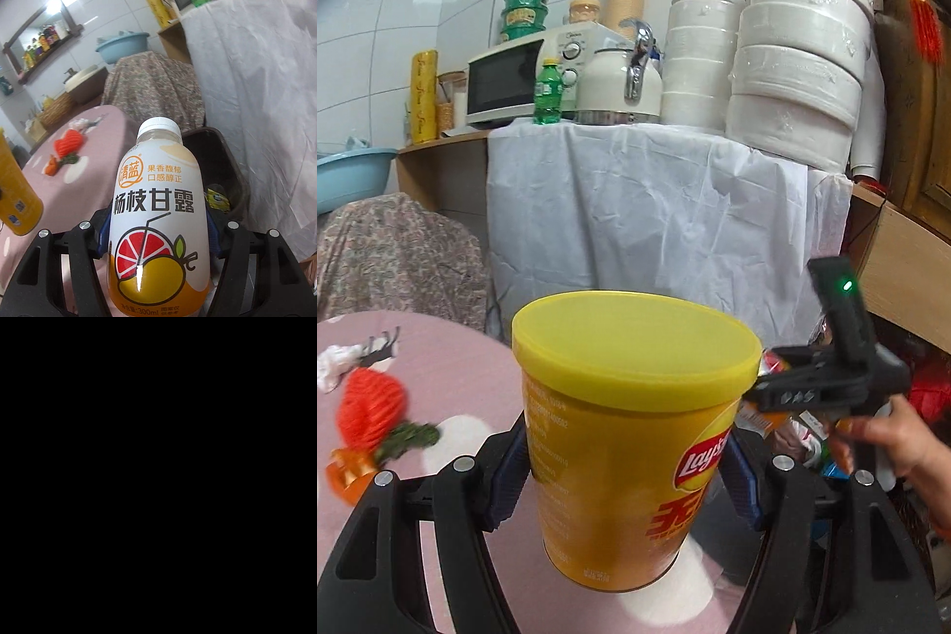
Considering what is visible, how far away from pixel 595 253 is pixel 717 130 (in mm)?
334

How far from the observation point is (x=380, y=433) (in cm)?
16.4

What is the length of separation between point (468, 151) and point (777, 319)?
3.516 feet

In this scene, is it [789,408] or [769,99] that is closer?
[789,408]

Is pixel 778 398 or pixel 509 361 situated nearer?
pixel 778 398

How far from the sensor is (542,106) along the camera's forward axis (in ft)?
1.581

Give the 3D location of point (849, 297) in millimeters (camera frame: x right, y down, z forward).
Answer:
(145, -14, 163)

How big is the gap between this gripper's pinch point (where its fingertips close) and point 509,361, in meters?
0.191

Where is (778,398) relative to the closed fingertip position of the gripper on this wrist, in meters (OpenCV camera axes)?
(0.097, 0.012, 0.041)

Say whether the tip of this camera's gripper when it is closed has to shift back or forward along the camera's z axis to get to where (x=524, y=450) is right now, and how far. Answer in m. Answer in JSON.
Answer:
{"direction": "back", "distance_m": 0.044}

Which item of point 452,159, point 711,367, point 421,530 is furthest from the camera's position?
point 452,159

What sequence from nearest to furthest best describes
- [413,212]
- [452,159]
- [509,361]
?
1. [509,361]
2. [413,212]
3. [452,159]

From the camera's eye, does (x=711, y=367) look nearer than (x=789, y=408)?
Yes

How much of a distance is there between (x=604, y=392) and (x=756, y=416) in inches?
6.44

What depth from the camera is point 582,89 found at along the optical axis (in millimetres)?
435

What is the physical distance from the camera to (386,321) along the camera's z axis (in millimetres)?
299

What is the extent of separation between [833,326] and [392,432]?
1.150ft

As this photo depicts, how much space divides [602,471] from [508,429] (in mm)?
193

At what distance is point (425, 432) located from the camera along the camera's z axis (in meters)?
0.187

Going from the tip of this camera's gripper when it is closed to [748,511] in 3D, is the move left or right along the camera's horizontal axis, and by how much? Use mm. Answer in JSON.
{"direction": "right", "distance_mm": 36}

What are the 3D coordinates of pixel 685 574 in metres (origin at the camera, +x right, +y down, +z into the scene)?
(0.036, 0.168, 0.139)

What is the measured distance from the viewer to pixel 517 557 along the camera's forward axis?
0.449 feet

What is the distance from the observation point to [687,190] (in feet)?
1.432

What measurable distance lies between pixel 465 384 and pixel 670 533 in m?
0.243

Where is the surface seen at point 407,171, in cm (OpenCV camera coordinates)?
(-86.7, -57.6, 80.7)

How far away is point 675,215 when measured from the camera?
17.88 inches

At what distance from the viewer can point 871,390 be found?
0.155 meters
